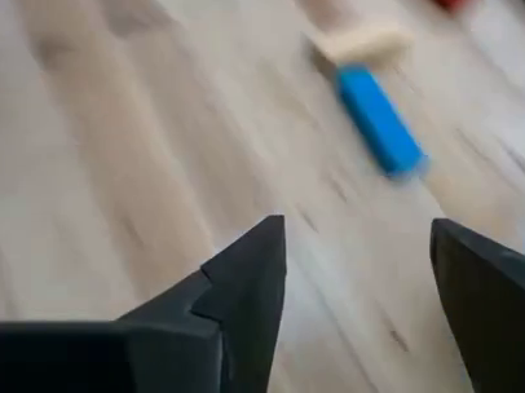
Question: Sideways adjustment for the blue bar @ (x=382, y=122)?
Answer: Right by 2.7 centimetres.

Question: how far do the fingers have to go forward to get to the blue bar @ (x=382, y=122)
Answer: About 15.9 centimetres.

